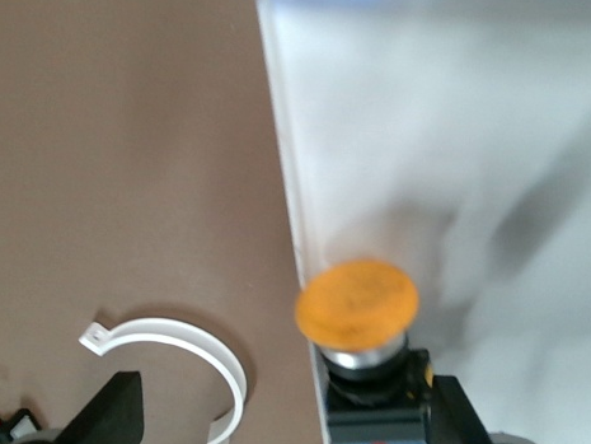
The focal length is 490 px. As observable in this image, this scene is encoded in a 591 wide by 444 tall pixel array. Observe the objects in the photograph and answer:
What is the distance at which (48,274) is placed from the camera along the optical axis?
47.8 centimetres

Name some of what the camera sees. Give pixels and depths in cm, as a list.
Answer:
- orange cap [357, 303]: 15.3 cm

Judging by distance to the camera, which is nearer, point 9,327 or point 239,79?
point 239,79

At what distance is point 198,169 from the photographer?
40.3 centimetres

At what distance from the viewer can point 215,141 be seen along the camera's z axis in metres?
0.389

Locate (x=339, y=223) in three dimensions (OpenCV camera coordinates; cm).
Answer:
(1.6, 0.0, 17.5)

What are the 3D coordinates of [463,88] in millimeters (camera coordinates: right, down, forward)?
(53, -42, 150)

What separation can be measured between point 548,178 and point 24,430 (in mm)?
623

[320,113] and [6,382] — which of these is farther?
[6,382]

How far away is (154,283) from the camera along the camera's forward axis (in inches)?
18.29

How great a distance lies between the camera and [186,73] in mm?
366

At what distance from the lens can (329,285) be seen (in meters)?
0.161

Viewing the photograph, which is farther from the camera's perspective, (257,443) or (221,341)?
(257,443)

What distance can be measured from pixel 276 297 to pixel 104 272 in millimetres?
162

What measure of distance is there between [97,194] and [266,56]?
191 mm

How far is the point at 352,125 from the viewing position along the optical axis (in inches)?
6.23

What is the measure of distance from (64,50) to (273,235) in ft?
0.703

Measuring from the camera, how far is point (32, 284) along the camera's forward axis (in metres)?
0.487
